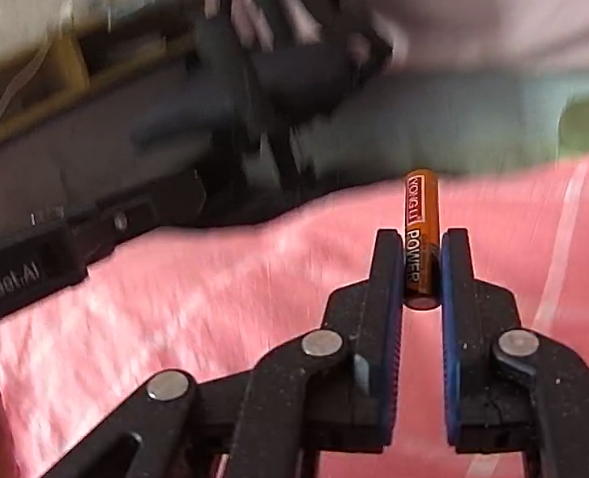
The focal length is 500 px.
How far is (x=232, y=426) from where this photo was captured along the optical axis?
8.0 centimetres

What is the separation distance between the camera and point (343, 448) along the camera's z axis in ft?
0.26

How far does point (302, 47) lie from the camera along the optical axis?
1.04 metres

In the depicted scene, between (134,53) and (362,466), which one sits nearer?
(362,466)

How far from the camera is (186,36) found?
1.26m

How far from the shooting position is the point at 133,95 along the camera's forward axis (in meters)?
1.25

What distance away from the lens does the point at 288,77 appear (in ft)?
2.77

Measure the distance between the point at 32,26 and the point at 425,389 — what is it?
1461 millimetres

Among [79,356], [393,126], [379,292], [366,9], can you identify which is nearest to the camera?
[379,292]

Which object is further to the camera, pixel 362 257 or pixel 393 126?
pixel 393 126

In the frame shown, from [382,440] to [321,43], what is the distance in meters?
1.09

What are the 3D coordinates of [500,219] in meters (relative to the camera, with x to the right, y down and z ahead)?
(0.132, -0.010, 0.304)

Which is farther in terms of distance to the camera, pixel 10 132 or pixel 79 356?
pixel 10 132

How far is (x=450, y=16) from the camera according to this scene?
0.96 m

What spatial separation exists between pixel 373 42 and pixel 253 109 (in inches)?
11.57

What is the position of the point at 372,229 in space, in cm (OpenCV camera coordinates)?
(5.6, -0.7, 35.9)

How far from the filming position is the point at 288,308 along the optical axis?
0.31m

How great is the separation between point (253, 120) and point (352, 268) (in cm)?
52.6

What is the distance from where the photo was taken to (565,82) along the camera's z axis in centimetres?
92.4

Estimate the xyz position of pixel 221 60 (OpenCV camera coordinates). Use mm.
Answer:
(-123, -272, 744)

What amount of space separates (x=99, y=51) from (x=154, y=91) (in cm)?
21.2

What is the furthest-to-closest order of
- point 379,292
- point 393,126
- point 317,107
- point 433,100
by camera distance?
point 393,126 > point 433,100 > point 317,107 > point 379,292

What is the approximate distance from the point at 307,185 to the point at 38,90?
704 millimetres
